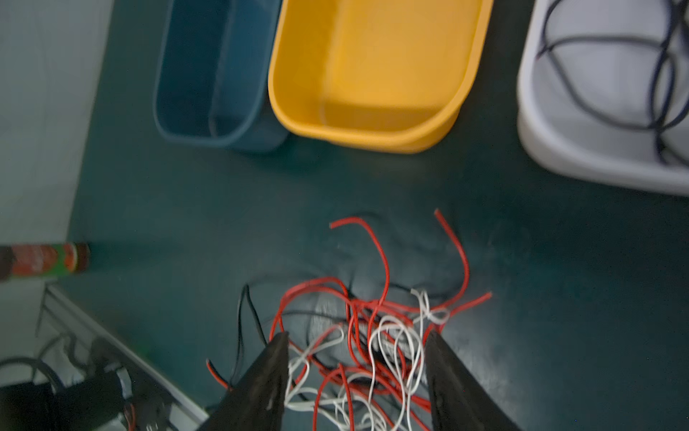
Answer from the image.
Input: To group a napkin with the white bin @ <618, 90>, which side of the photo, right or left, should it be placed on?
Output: right
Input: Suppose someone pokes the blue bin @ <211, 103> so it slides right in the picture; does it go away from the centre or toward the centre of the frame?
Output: toward the centre
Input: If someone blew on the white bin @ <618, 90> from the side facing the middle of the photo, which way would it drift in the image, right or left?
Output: right
